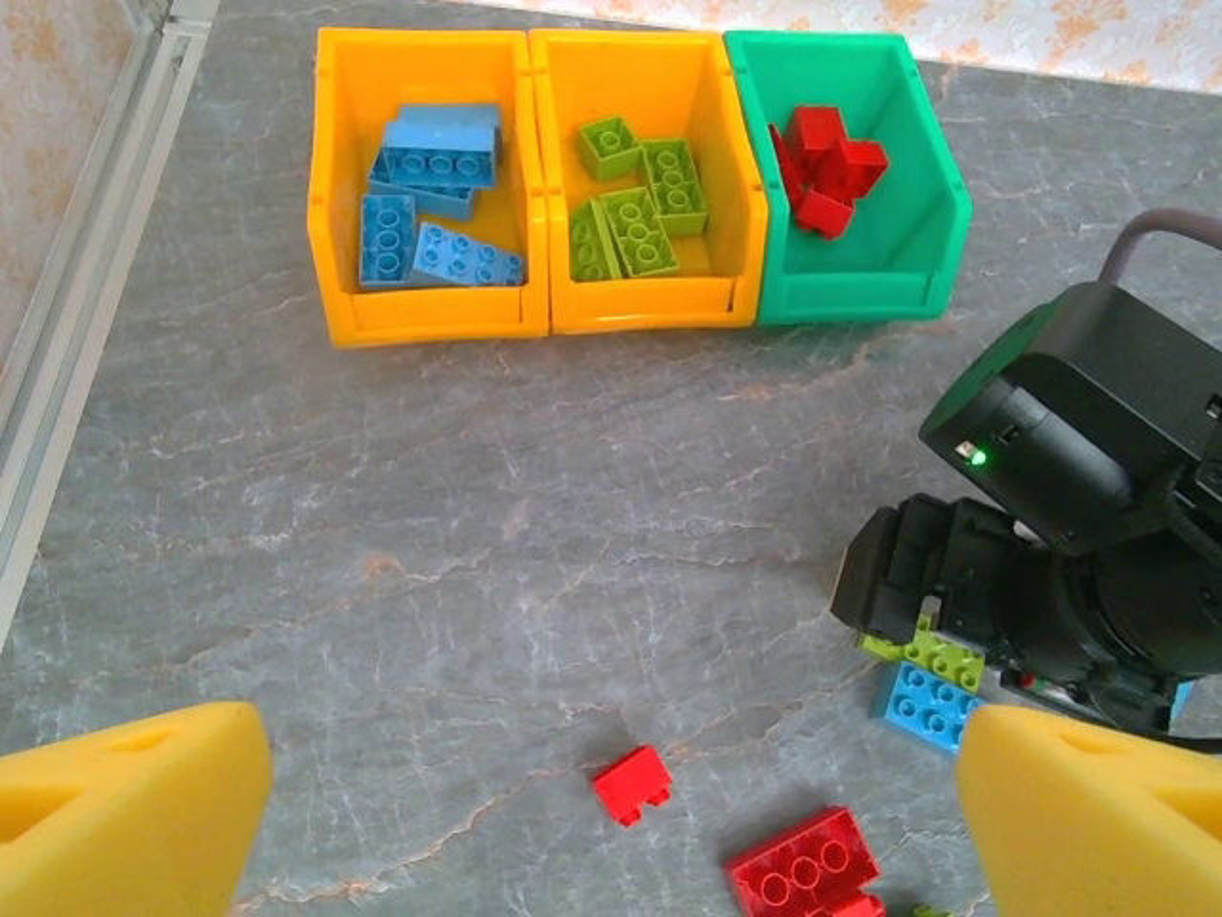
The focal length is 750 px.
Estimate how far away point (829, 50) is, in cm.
47.2
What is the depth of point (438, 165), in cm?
44.9
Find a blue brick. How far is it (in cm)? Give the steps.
Position in the image: (426, 153)
Opposite edges: (382, 153), (493, 153)
Size in the image = 493 - 382 = 111 px
True size ~ 6.6 cm
Distance = focal length * true size / size in the image = 750 * 6.6 / 111 = 44.6 cm
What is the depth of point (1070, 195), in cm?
54.8
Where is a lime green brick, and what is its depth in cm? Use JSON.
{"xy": [673, 176], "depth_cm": 48.4}
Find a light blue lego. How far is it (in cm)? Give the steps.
Position in the image: (913, 702)
Opposite edges: (910, 734), (939, 678)
Size in the image = sqrt((939 - 910)**2 + (734 - 678)**2) = 63 px
True size ~ 3.3 cm
Distance = focal length * true size / size in the image = 750 * 3.3 / 63 = 39.3 cm
